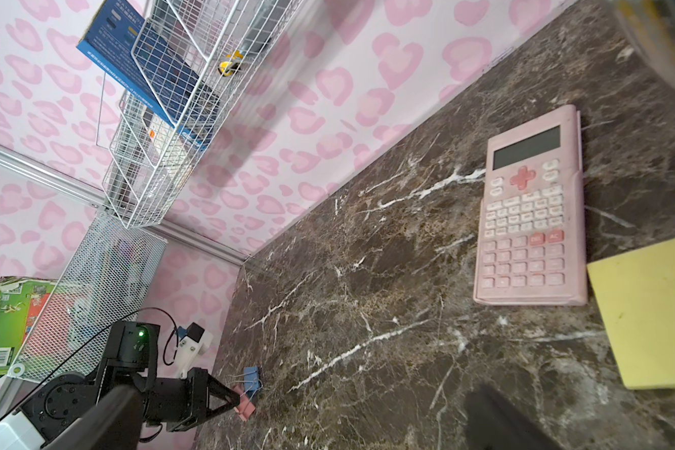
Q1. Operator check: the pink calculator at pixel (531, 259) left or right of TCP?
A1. Right

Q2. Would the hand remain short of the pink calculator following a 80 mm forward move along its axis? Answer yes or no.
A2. Yes

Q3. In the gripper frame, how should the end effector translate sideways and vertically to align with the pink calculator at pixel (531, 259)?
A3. Right 184 mm, down 63 mm

